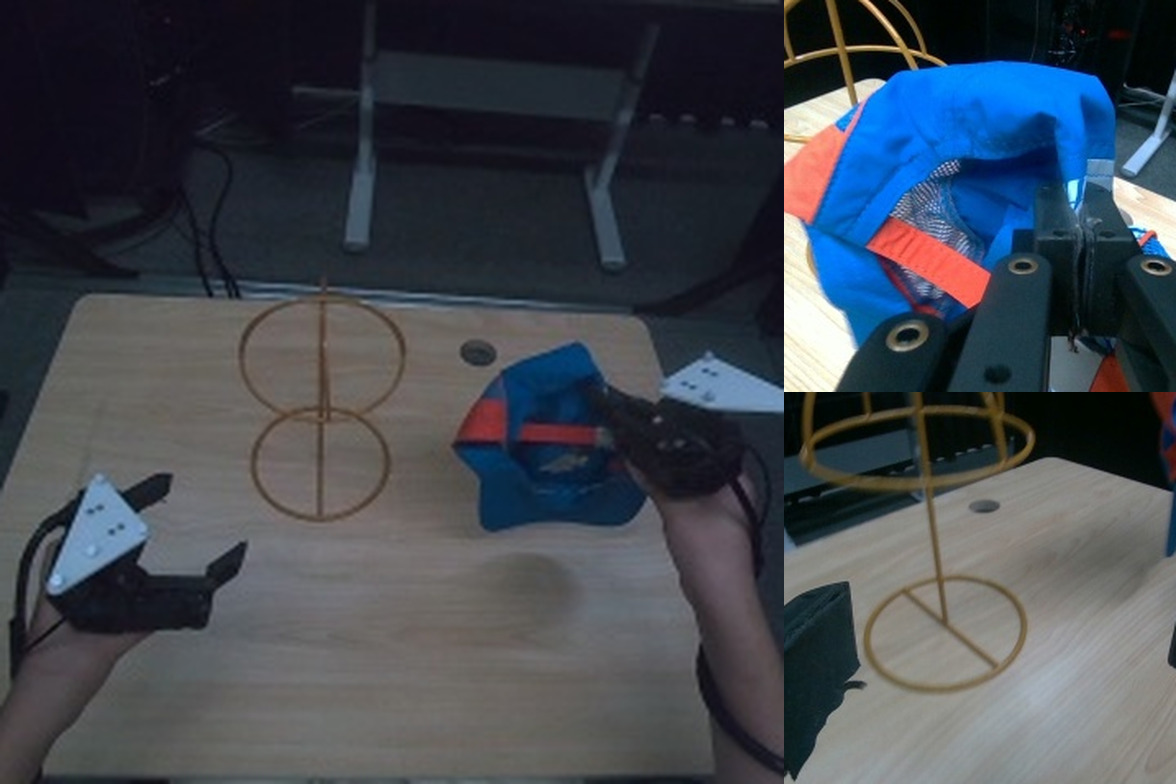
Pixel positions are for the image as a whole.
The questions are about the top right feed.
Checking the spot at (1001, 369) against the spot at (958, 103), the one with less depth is the spot at (1001, 369).
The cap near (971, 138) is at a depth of 101 mm.
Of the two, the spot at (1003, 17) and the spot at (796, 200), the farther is the spot at (1003, 17).
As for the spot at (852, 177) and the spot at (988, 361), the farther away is the spot at (852, 177).
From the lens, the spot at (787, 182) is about 114 mm away.
